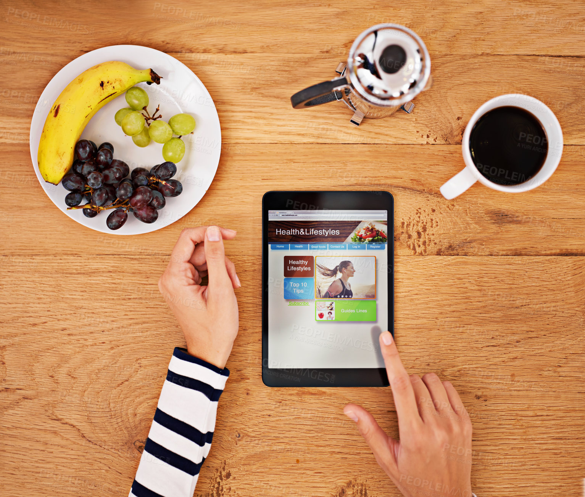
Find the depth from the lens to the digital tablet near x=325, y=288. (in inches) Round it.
~18in.
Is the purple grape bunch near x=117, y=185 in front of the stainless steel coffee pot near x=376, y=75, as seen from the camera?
No.
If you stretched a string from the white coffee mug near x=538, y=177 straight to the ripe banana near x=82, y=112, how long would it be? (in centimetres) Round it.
~44cm.
